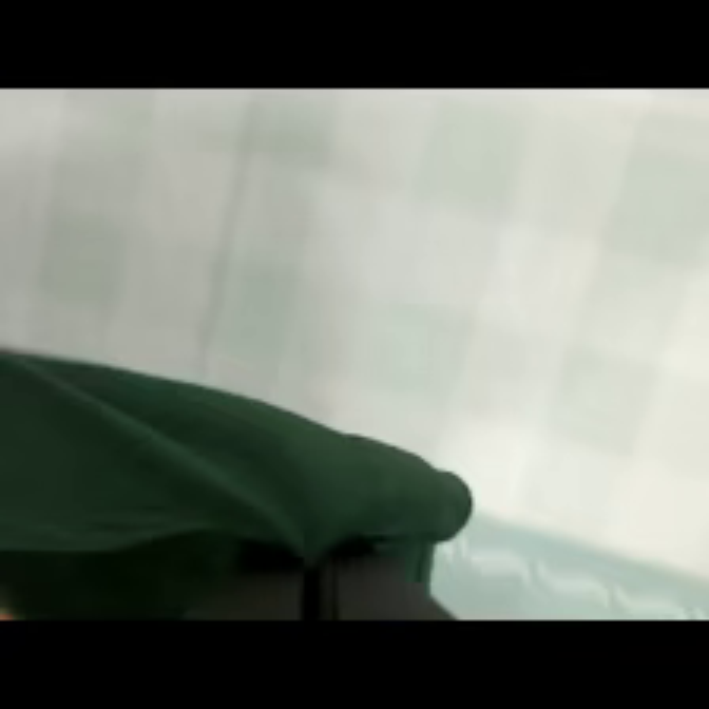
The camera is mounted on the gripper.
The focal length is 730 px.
From this vantage point, how far off is pixel 356,371?
1. 637 mm
2. 1234 mm
3. 329 mm
4. 2390 mm
3

Answer this for the image: pixel 371,583 closer to the camera than pixel 321,321?
1. Yes
2. No
1

Determine whether pixel 568,476 is located at a distance greater than 710 mm from the camera.
1. Yes
2. No
2

